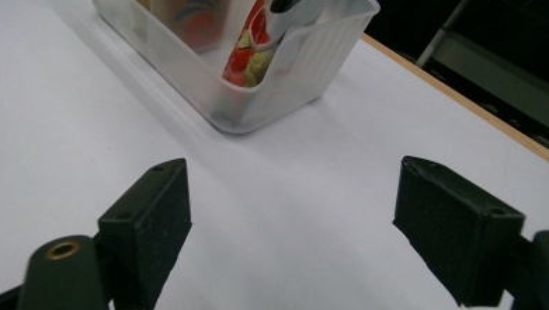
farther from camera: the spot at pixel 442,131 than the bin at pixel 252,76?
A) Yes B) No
A
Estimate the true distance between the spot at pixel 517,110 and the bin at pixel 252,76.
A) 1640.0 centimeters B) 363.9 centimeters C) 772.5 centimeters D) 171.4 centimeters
D
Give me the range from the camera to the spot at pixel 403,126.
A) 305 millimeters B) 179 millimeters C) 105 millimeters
A
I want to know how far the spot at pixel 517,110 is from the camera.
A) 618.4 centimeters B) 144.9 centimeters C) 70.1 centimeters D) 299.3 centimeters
B
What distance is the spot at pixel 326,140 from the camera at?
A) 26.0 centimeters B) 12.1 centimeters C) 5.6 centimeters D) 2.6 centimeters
A
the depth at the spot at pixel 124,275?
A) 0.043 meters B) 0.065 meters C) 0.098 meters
B
